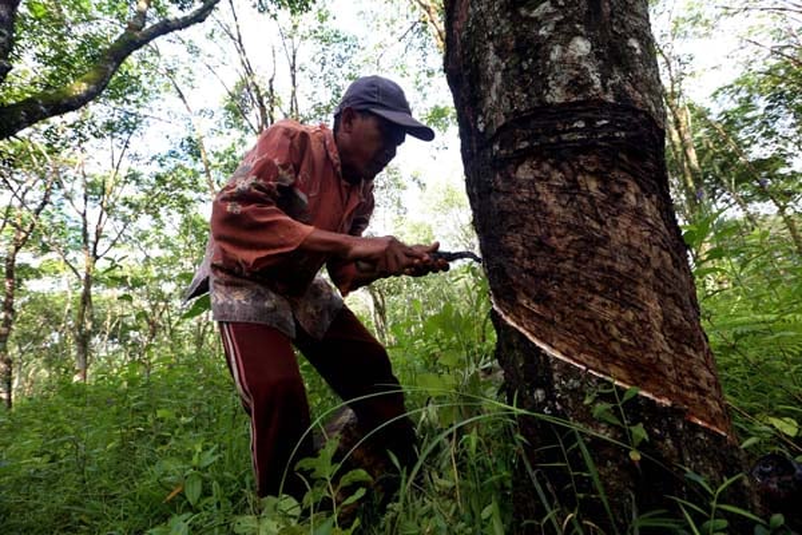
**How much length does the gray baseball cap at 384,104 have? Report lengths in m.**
0.326

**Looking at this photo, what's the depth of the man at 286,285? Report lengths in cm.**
179.9

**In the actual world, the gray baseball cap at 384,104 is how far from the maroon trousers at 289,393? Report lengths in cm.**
98.9

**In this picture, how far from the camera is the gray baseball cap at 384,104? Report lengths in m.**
1.795

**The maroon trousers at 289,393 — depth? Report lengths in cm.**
154.5

